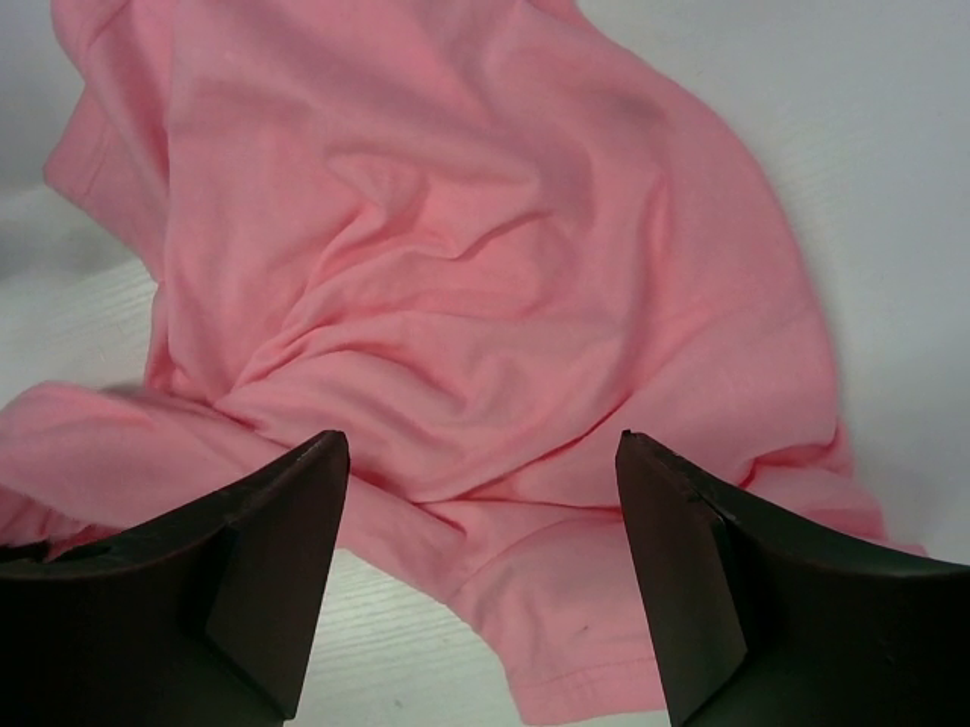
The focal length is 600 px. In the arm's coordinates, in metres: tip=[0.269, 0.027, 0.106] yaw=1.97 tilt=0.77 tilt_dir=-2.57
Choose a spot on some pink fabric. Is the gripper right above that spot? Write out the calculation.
Pink fabric: pixel (440, 230)
Spot straight below the gripper: (525, 384)
Error right in the picture ≈ -0.036 m
Error up in the picture ≈ 0.065 m
Picture right, in the arm's axes = (cos(yaw), sin(yaw)) = (cos(1.97), sin(1.97)) = (-0.389, 0.921)
Picture up, in the arm's axes = (-sin(yaw), cos(yaw)) = (-0.921, -0.389)
Move = error right × picture right + error up × picture up = -0.036 × (-0.389, 0.921) + 0.065 × (-0.921, -0.389) = (-0.046, -0.058) m
Goal = tip + move = (0.269, 0.027) + (-0.046, -0.058) = (0.223, -0.031) m
Length of the move = √((-0.046)² + (-0.058)²) = 0.074 m
Lined up (within 0.02 m)? 0.074 ≥ 0.02, so no
